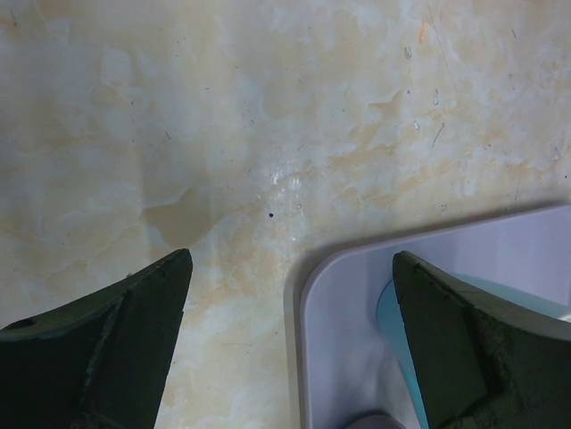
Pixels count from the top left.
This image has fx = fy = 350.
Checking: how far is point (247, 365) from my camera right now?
21.7 cm.
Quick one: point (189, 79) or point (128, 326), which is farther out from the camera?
Point (189, 79).
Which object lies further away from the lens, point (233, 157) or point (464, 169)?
Point (464, 169).
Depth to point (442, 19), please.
23.3 cm.
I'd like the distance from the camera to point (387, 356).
26.2 cm.
